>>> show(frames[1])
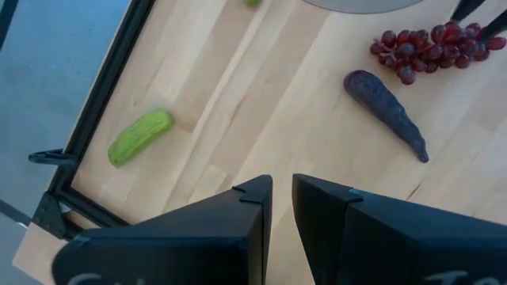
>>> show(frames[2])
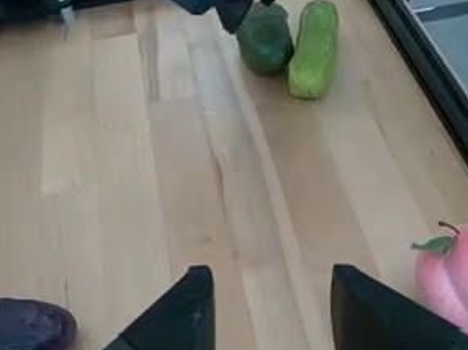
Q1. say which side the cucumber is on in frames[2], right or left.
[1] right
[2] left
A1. [1]

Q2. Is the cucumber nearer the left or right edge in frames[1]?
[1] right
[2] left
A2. [2]

